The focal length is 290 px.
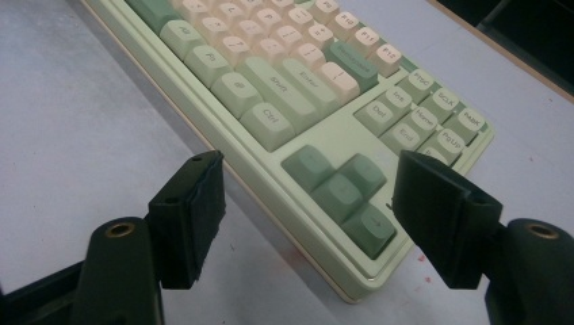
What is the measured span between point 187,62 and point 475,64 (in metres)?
0.308

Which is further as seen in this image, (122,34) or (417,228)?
(122,34)

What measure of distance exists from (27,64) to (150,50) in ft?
0.204

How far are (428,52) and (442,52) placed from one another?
21mm

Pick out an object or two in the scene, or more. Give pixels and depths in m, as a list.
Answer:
- green arrow keys (343, 194): 0.126 m

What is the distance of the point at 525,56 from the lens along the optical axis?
51.03 inches

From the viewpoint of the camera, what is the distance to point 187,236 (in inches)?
2.80

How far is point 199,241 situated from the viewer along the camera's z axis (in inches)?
3.04

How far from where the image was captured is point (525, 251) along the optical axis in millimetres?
60

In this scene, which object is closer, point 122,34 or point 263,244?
point 263,244

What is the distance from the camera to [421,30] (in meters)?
0.324

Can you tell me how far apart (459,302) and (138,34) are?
218 mm

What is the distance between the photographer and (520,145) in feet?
0.821

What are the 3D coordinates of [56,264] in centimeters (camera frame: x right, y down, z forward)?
(-8.4, 3.7, 10.6)

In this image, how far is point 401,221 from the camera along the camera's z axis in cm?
9.9

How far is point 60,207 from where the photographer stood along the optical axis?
117mm

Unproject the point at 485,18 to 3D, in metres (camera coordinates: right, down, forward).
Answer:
(0.916, -0.666, 1.336)
